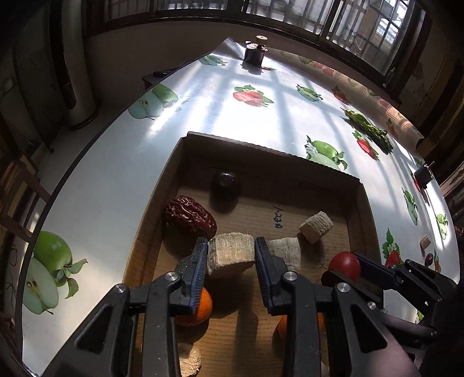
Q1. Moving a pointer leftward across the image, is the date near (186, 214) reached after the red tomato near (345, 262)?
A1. Yes

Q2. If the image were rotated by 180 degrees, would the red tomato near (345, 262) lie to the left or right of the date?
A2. Left

